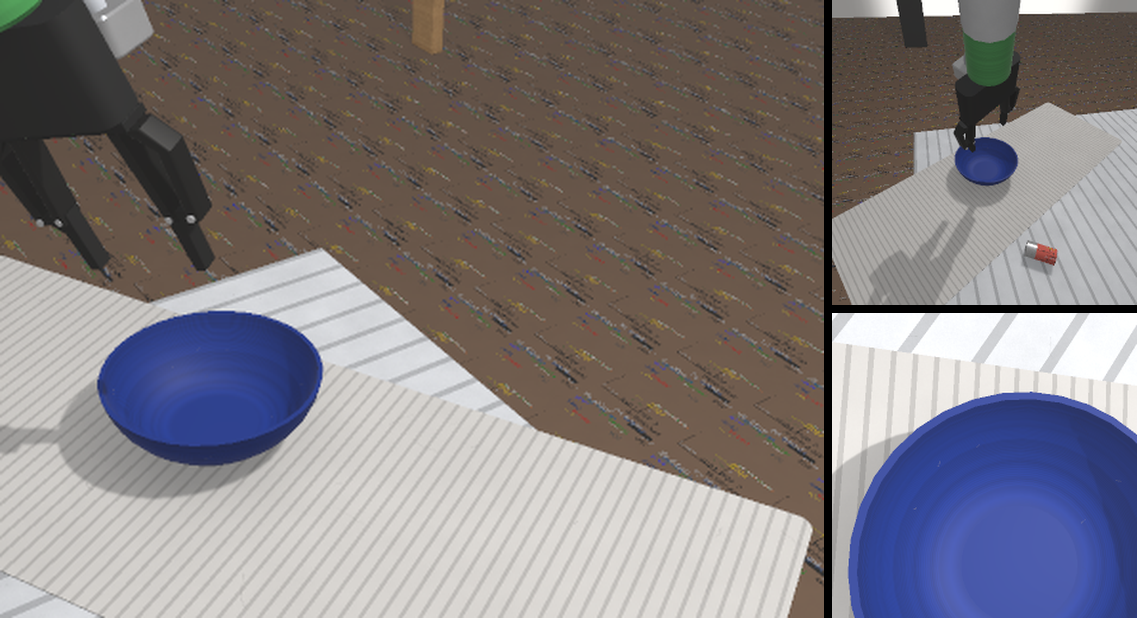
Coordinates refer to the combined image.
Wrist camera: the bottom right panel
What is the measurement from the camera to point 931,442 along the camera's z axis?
21.4cm

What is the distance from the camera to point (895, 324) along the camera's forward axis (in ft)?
0.851

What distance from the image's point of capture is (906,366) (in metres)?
0.255

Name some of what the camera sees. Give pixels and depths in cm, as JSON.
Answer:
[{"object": "bowl", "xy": [1023, 569], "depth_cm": 23.9}]

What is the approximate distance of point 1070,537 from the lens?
9.61 inches

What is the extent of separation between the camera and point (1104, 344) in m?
0.270

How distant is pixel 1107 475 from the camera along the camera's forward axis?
9.23 inches
